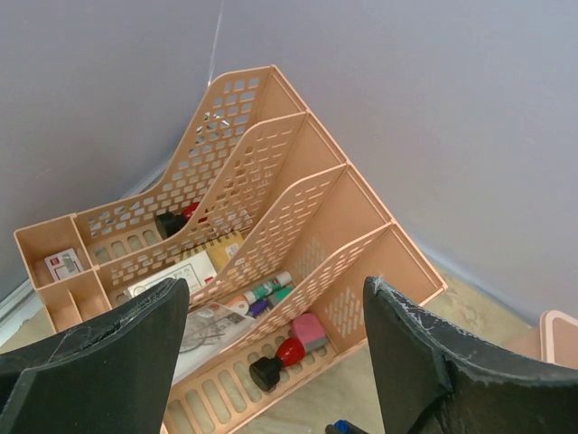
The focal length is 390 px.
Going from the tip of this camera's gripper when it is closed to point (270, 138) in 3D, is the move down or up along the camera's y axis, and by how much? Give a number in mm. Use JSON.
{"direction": "up", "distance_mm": 115}

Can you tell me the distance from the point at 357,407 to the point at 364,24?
0.539 metres

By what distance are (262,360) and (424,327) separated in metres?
0.458

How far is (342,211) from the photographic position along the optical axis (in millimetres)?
450

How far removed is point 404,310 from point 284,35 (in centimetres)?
58.2

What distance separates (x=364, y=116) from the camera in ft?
2.058

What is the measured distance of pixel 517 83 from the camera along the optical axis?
1.610ft

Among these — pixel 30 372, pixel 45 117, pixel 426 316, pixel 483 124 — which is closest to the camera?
pixel 30 372

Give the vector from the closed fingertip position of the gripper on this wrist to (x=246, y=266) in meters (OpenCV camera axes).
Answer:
(-0.050, 0.038, 0.358)

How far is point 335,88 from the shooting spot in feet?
2.026

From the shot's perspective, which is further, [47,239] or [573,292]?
[573,292]

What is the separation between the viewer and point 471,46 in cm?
48.7

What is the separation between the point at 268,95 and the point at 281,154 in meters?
0.076

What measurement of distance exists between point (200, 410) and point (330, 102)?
1.619 feet

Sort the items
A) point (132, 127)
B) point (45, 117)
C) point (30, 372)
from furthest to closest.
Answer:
point (132, 127), point (45, 117), point (30, 372)

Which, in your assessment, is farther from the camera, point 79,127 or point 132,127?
point 132,127

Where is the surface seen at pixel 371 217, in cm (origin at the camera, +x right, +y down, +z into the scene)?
(8.9, 0.1, 41.6)

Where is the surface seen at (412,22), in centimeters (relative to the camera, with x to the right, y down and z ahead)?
(16.1, -25.3, 50.2)

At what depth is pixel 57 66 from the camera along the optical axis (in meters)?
0.402

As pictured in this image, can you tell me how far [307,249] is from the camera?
21.30 inches

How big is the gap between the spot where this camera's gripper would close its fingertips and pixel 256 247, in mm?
322

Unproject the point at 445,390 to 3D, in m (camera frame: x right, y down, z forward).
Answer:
(0.029, 0.032, 0.069)

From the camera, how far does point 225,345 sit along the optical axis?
464 mm

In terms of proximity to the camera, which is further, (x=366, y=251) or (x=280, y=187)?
(x=280, y=187)

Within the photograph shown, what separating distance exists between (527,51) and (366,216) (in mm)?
288

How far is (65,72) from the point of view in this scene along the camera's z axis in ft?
1.366

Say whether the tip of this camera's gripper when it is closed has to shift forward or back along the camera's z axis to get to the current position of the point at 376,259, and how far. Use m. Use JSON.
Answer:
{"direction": "forward", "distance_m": 0.283}
